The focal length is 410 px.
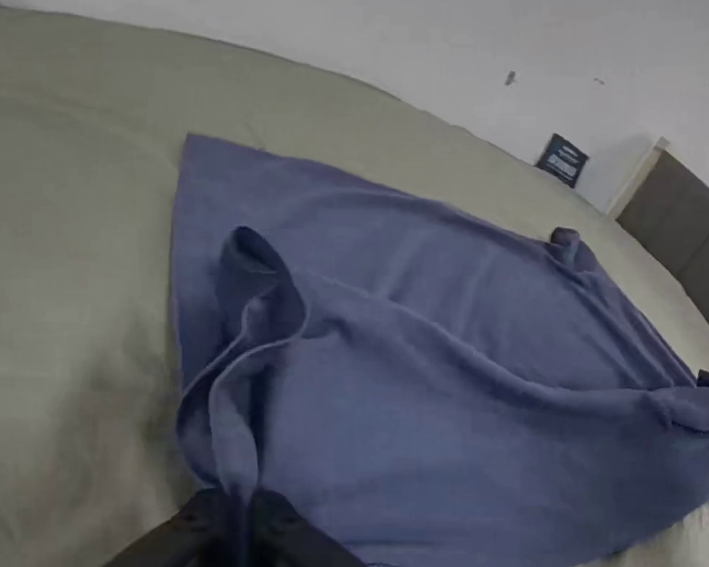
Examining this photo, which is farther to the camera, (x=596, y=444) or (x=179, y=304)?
(x=596, y=444)

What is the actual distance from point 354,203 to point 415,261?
0.070 meters

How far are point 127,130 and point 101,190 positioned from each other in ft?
0.326

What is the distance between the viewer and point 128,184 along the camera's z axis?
0.793 ft

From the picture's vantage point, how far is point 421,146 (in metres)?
0.633

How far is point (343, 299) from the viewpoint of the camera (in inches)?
9.04

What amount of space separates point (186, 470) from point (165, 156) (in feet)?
0.790

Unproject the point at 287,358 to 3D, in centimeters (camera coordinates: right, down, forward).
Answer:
(-3.0, 3.4, 18.2)

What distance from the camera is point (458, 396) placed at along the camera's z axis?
229 mm

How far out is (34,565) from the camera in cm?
8.5

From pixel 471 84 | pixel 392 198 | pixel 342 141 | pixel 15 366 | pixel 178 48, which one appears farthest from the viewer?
pixel 471 84

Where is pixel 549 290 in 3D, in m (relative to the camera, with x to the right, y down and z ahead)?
(0.200, 0.003, 0.398)

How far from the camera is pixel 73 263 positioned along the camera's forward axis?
178 millimetres

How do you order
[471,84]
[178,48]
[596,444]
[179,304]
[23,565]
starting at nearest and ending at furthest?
1. [23,565]
2. [179,304]
3. [596,444]
4. [178,48]
5. [471,84]

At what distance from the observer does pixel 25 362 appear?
0.131 meters

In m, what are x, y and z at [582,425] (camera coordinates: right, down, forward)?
(0.171, 0.095, 0.265)

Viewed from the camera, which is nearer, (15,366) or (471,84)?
(15,366)

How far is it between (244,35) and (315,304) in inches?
34.18

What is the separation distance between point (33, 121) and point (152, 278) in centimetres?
21.2

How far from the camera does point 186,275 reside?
0.206 metres

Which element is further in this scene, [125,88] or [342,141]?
[342,141]

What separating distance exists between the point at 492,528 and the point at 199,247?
0.729 feet

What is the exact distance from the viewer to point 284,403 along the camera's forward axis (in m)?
0.167
